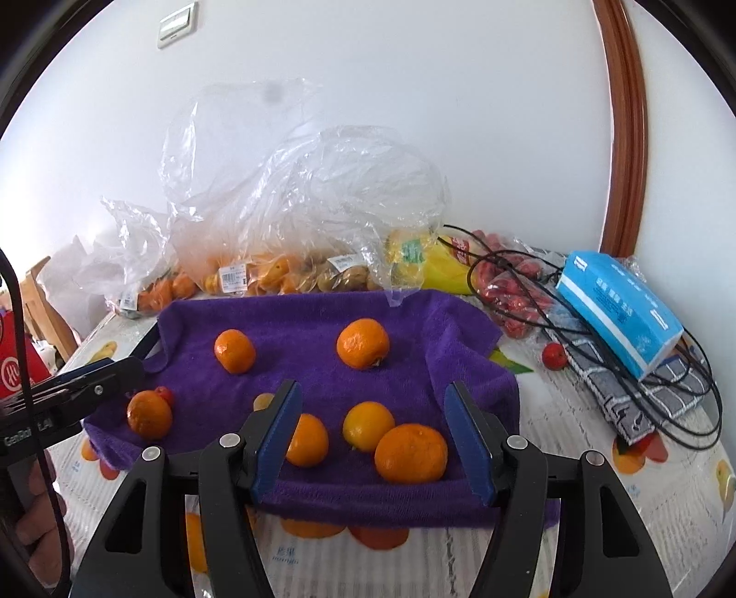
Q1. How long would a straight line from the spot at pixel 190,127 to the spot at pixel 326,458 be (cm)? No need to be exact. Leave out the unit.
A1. 33

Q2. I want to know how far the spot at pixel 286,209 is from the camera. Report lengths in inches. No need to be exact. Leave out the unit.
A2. 11

